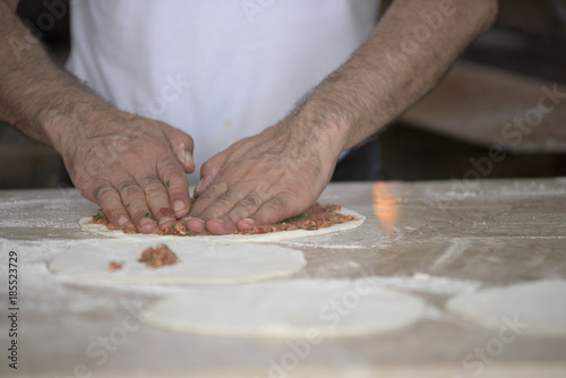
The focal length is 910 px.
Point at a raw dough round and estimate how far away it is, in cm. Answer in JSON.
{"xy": [231, 238], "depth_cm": 79.8}
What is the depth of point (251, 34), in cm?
102.9
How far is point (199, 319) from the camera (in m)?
0.595
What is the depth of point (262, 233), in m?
0.816
